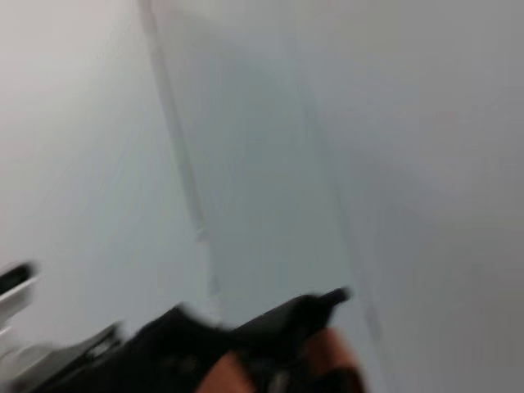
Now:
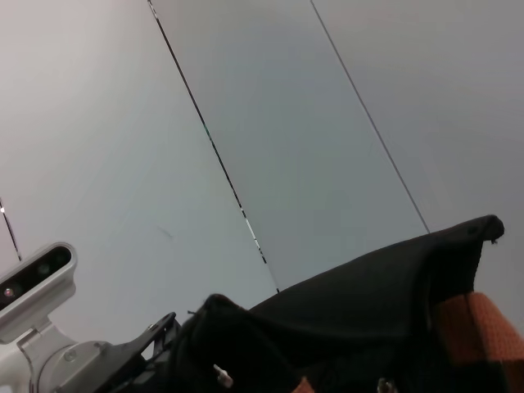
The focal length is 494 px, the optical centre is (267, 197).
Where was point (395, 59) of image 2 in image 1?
[361, 135]
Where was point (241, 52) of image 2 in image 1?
[227, 100]
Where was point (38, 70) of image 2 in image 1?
[35, 88]
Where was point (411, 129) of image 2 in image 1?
[367, 197]
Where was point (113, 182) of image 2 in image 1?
[90, 201]
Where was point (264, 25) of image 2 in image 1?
[252, 82]
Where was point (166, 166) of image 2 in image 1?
[142, 192]
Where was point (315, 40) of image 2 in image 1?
[295, 104]
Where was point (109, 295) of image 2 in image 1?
[71, 309]
